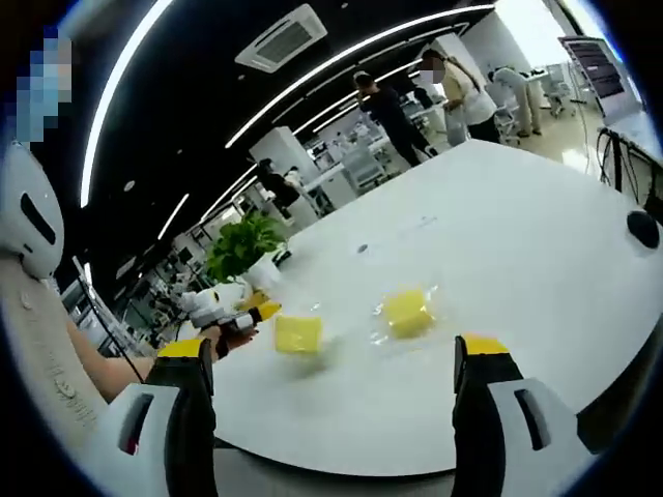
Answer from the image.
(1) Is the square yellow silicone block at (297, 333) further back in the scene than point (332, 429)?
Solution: yes
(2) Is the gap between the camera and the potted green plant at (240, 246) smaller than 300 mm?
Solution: no
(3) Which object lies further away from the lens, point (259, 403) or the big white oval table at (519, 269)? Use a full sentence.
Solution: As for point (259, 403) and the big white oval table at (519, 269), the farther away is point (259, 403).
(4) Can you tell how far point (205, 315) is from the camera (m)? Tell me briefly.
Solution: Point (205, 315) has a depth from the camera of 0.345 m.
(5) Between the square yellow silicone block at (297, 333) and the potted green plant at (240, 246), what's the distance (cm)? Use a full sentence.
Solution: The Euclidean distance from the square yellow silicone block at (297, 333) to the potted green plant at (240, 246) measures 47.9 cm.
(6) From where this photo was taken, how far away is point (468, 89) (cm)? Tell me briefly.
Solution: The depth of point (468, 89) is 125.5 cm.
